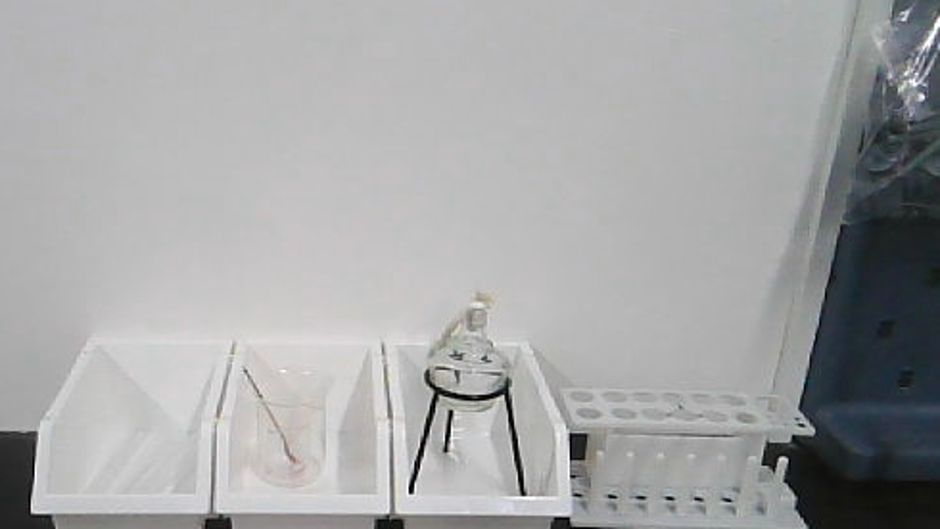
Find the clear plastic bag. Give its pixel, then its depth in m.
(896, 173), 0.835 m
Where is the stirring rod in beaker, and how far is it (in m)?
(282, 436), 0.988 m
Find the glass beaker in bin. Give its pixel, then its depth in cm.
(290, 397), 101.5 cm
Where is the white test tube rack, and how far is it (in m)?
(666, 459), 0.925 m
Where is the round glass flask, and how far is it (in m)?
(470, 370), 0.906 m
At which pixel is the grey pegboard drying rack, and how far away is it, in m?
(873, 401), 0.991 m
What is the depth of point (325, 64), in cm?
89.1
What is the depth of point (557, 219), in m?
0.947
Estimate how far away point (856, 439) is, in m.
0.952
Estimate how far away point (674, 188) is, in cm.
93.9
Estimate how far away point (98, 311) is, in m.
0.989
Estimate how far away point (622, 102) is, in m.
0.909
